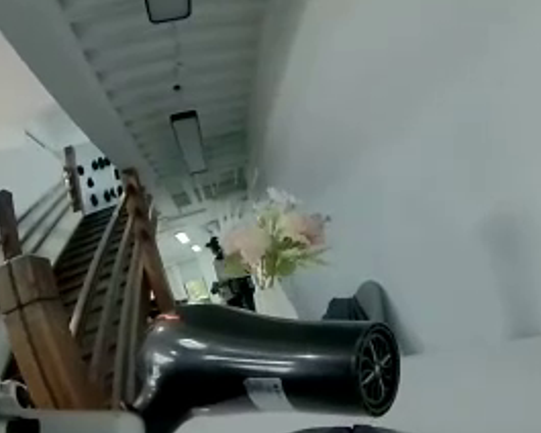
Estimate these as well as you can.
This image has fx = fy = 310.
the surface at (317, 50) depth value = 133 centimetres
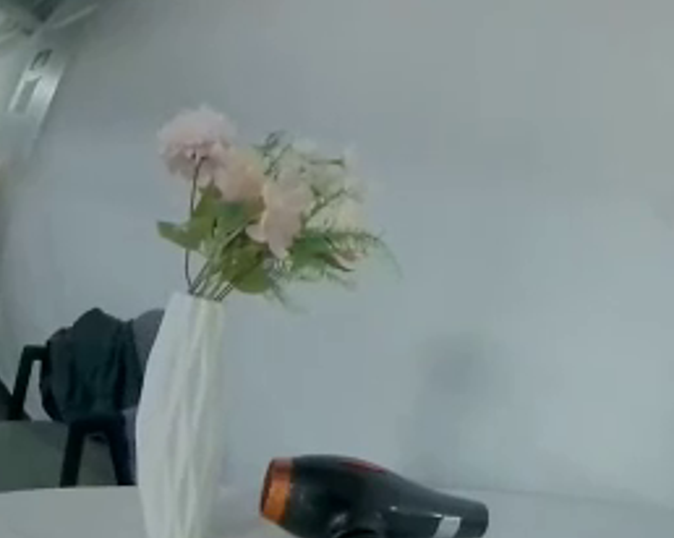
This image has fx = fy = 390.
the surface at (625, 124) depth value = 65 centimetres
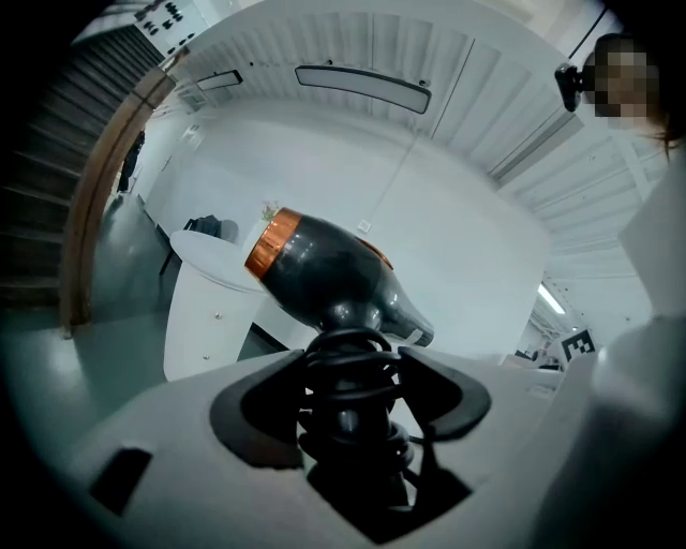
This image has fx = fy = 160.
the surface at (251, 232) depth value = 82 centimetres
